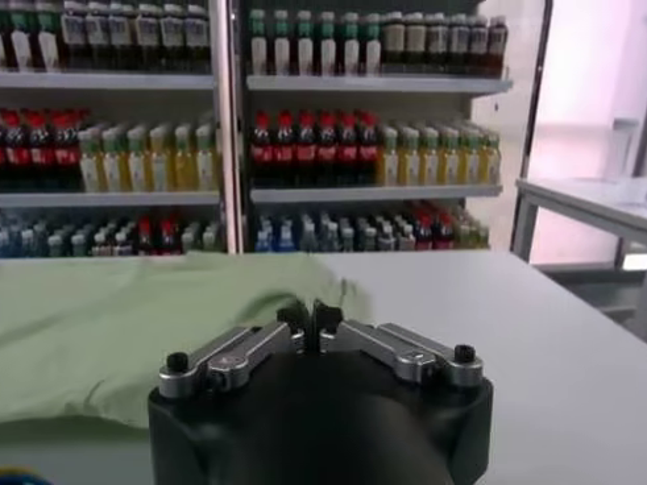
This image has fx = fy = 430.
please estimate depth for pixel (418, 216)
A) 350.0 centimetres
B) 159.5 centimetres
B)
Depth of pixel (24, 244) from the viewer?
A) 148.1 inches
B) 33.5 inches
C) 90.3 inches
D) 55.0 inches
D)
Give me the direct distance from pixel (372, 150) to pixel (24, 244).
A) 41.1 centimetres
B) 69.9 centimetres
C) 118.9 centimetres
C)
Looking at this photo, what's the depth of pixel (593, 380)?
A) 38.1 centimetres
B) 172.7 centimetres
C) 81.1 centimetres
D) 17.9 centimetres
A)
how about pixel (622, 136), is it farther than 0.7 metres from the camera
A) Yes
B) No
A)
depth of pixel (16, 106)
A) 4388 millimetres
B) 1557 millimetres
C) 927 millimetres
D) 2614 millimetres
B)
